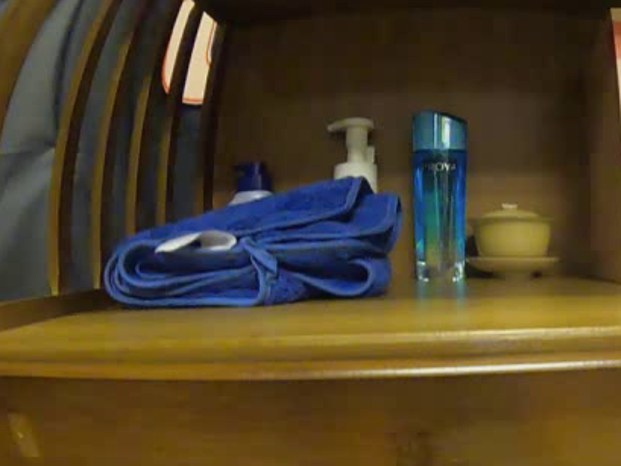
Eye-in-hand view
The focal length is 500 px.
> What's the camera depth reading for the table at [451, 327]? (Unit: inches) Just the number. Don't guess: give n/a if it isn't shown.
6.3
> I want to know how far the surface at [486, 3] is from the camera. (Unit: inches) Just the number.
20.3
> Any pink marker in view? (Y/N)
N.
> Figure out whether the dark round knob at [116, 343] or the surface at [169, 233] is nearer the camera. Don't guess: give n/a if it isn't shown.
n/a
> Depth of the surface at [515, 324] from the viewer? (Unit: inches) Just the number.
6.3
